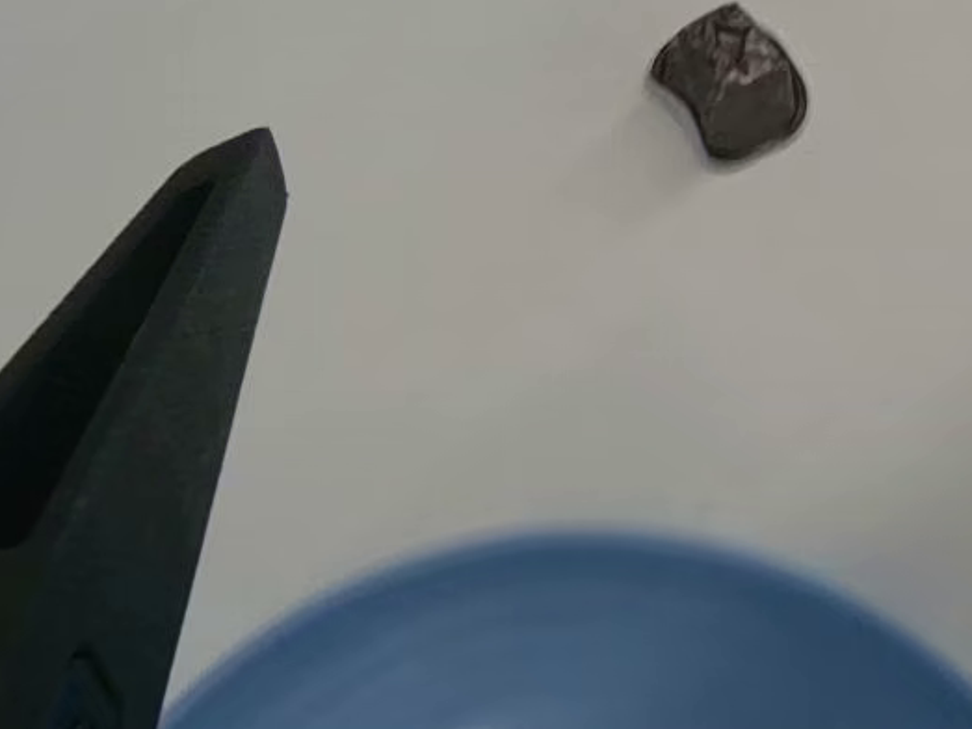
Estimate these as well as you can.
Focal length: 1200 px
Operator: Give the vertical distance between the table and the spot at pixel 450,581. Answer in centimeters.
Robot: 2.5
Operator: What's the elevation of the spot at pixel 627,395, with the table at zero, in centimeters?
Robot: 0.0
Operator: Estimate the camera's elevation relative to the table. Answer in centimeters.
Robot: 25.3
